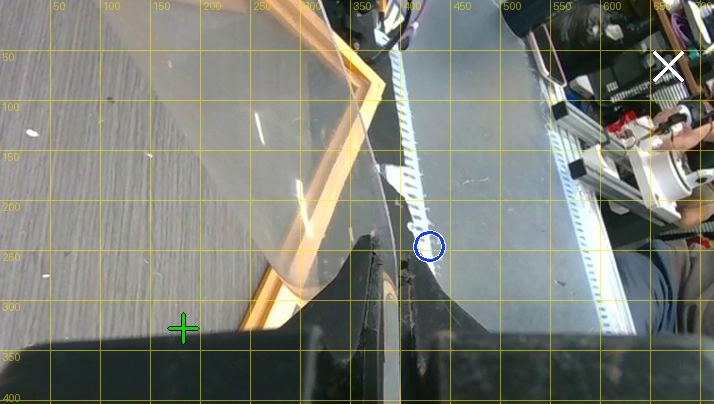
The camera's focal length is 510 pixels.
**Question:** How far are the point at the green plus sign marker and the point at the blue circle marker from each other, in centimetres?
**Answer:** That's roughly 24.6 cm.

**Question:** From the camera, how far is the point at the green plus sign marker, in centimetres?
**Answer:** 30.9 cm, roughly.

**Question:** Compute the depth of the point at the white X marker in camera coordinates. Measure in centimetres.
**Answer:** It's about 311.9 cm away.

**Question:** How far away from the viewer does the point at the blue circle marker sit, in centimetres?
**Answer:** Around 48.3 cm.

